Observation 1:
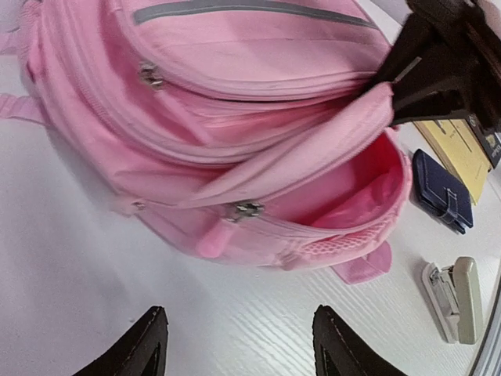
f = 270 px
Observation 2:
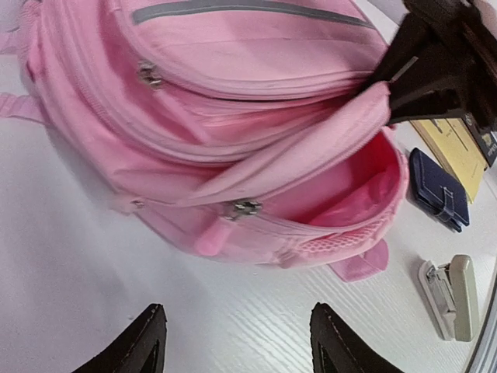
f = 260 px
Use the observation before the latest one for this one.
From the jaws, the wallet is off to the right as seen in the photo.
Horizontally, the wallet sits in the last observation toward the right.
